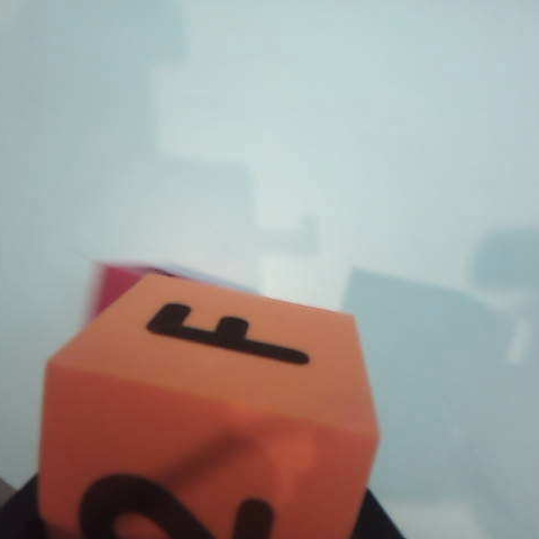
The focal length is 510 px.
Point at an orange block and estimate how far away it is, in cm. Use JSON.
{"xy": [212, 417], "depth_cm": 7.7}
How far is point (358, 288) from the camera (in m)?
0.246
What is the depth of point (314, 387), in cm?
8.3
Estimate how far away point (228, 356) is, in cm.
8.8
